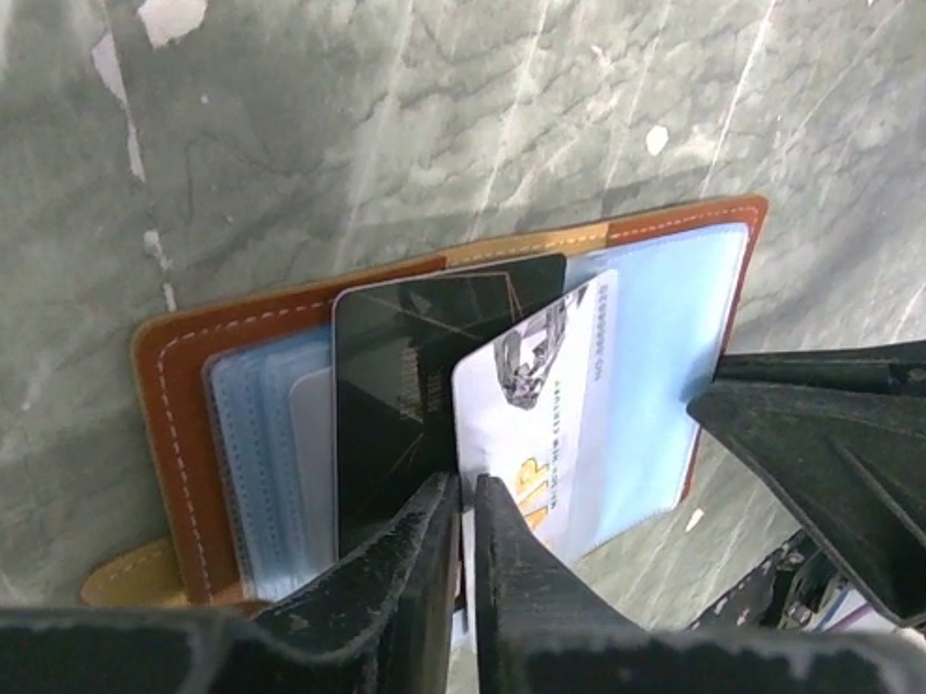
Q: Is it the card holder seen at (174, 345) or the pale grey VIP card seen at (313, 395) that's closer to the gripper fingers?
A: The pale grey VIP card.
